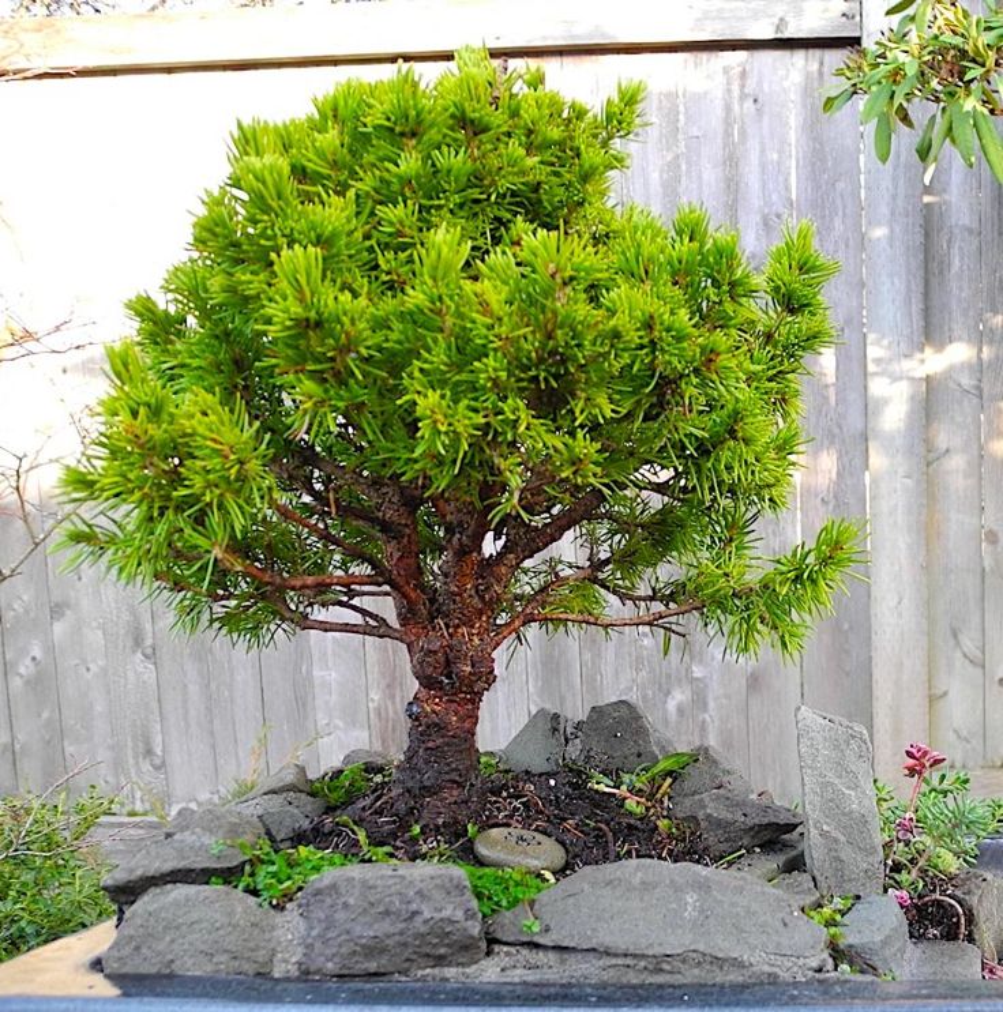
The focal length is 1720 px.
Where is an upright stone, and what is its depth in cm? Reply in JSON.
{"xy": [840, 805], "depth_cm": 168.3}
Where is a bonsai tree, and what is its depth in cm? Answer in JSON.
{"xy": [458, 399], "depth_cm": 151.4}
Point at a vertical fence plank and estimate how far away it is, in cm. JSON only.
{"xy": [758, 236], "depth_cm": 261.1}
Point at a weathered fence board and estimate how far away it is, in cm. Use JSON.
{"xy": [954, 461], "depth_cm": 260.5}
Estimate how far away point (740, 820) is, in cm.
173.8
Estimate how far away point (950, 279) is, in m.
2.581
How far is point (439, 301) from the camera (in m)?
1.493
